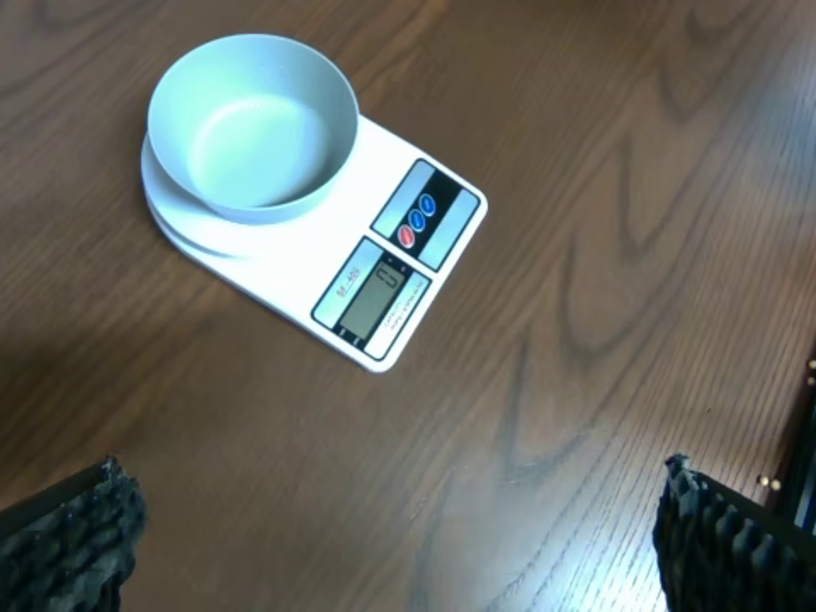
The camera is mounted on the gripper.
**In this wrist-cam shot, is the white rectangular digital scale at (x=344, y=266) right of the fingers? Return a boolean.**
false

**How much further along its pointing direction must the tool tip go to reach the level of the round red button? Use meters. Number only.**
0.291

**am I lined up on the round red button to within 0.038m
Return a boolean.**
false

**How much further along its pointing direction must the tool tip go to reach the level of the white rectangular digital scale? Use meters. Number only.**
0.267

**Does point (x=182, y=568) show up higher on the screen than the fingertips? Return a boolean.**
false

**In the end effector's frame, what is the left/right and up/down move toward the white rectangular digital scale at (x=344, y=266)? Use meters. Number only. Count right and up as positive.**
(-0.039, -0.064)

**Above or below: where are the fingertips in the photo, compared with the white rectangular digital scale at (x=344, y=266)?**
below

